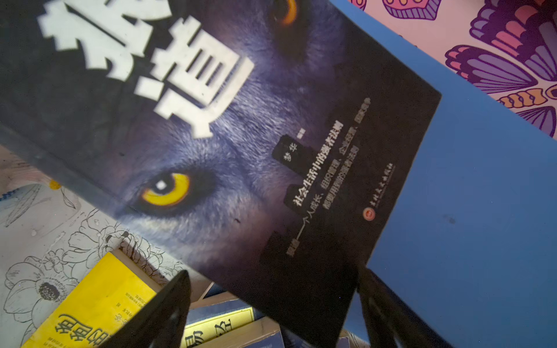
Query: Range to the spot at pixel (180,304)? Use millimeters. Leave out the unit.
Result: 86
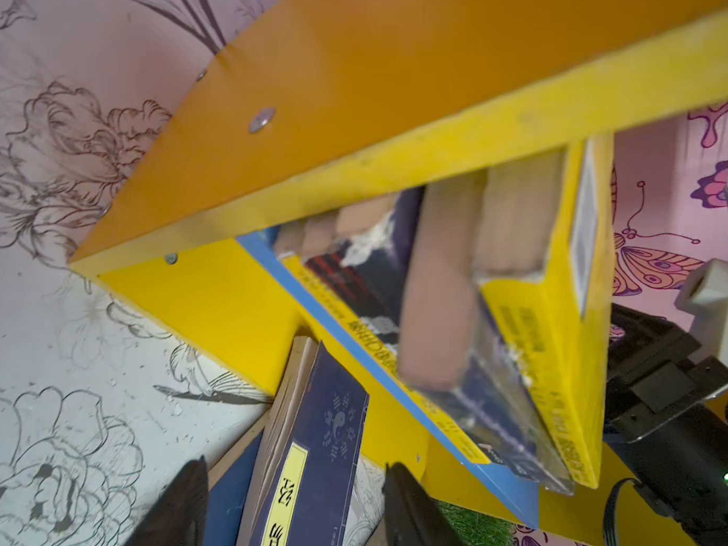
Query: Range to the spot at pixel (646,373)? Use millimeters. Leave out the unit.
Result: 238
